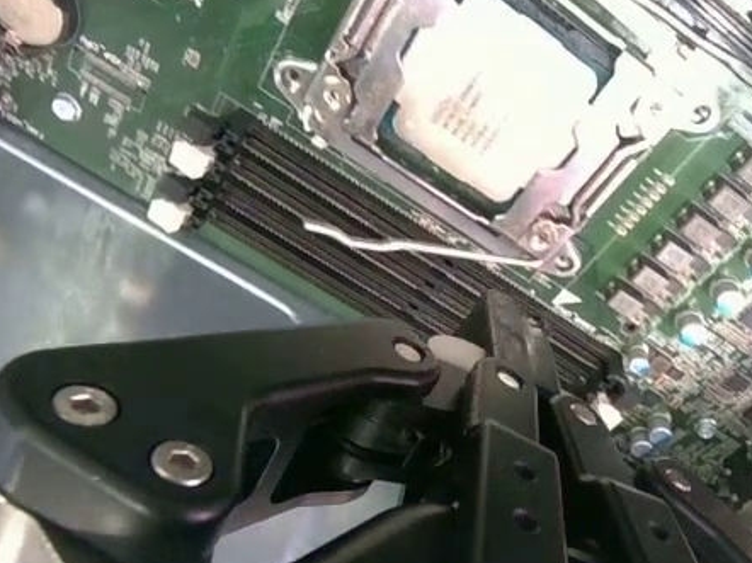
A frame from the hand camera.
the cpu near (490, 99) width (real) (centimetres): 4.8
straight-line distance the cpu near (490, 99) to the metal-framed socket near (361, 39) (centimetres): 3.6
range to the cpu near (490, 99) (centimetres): 17.4
